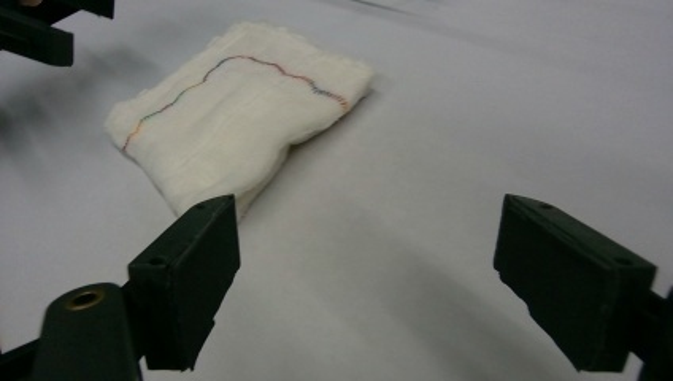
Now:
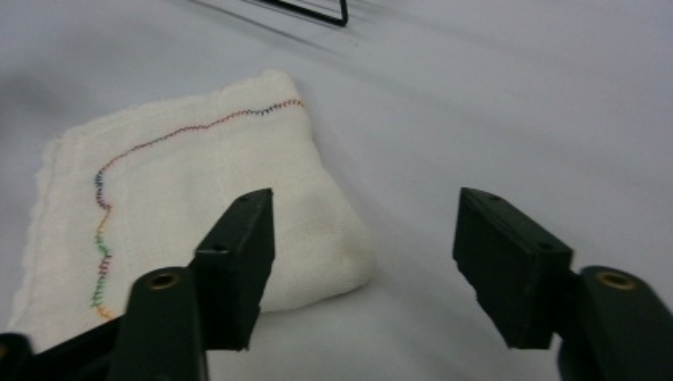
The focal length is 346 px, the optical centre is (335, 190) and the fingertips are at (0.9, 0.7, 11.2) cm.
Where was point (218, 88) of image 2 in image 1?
[324, 51]
